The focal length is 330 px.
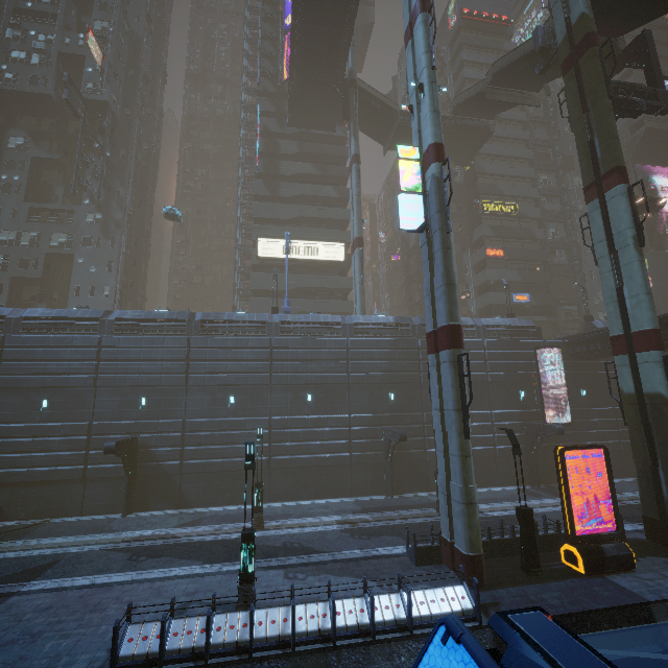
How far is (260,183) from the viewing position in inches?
1608

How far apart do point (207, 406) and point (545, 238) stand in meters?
46.5

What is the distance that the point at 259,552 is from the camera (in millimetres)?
15984

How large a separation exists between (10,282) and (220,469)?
34221 millimetres

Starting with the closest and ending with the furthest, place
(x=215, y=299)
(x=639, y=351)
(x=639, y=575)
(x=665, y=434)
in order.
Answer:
(x=639, y=575), (x=665, y=434), (x=639, y=351), (x=215, y=299)

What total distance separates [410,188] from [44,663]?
21.4 meters

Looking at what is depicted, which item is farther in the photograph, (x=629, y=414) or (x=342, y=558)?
(x=629, y=414)

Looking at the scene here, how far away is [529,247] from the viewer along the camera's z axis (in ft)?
143

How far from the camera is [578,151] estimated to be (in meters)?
20.4

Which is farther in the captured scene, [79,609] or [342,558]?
[342,558]

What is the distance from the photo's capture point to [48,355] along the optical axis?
23047 millimetres

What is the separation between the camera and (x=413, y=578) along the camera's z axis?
13.4 meters

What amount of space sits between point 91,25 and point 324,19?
31777 mm

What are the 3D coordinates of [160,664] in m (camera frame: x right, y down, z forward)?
(-4.71, 8.95, 9.05)

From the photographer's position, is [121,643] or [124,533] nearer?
[121,643]

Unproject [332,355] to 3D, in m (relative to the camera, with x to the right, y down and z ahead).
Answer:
(-0.12, 1.69, 26.33)

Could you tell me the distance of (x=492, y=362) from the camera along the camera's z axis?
2850 cm

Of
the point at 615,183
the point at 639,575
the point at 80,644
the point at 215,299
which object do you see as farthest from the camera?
the point at 215,299

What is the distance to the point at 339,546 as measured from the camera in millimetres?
16484

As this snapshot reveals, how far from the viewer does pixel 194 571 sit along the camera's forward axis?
14328 mm

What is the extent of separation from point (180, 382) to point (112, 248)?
81.7ft

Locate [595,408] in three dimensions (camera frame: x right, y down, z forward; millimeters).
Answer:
(22946, 6550, 29312)

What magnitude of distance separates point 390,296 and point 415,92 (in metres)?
41.0
